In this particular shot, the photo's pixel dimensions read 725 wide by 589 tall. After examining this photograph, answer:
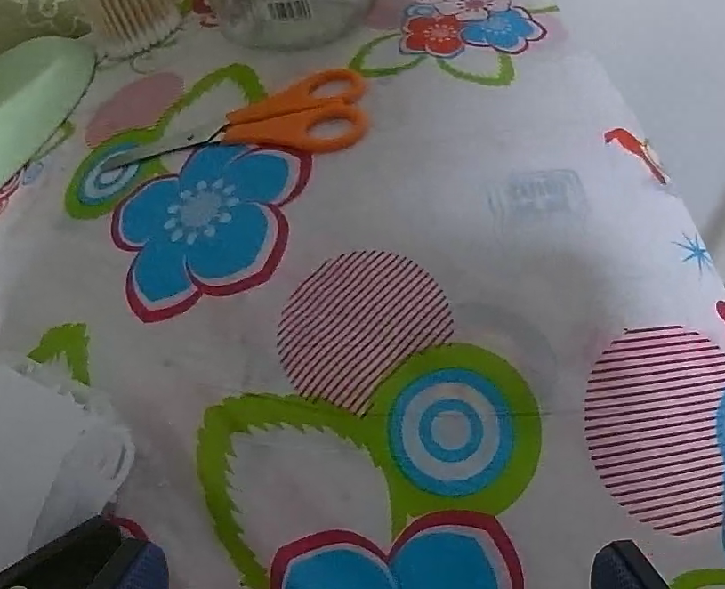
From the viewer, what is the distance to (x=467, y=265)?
175mm

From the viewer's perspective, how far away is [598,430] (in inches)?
5.50

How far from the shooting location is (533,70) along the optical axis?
0.23m

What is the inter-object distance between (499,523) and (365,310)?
0.250 feet

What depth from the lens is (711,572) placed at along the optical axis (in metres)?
0.11

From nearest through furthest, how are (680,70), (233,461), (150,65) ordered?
(233,461) → (150,65) → (680,70)

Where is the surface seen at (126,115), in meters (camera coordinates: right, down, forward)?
(-0.123, -0.099, 0.261)

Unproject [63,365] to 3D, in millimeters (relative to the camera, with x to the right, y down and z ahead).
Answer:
(-113, 22, 183)

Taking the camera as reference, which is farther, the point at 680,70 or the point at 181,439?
the point at 680,70

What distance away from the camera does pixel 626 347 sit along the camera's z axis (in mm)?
151

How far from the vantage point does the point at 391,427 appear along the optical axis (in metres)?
0.15

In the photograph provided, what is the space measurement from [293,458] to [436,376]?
0.05 metres

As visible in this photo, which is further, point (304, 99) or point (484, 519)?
point (304, 99)

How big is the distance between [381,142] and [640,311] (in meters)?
0.12

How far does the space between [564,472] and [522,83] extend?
16.6 centimetres

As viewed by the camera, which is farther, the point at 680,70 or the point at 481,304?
the point at 680,70

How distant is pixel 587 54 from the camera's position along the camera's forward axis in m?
0.23

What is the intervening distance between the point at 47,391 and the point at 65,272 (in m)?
0.08

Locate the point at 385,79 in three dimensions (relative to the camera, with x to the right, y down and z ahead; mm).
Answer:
(10, -98, 235)

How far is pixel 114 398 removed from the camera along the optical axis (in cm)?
17.1

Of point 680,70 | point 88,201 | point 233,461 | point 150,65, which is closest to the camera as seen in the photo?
point 233,461

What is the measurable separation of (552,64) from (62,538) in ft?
0.86

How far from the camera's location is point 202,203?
0.695ft
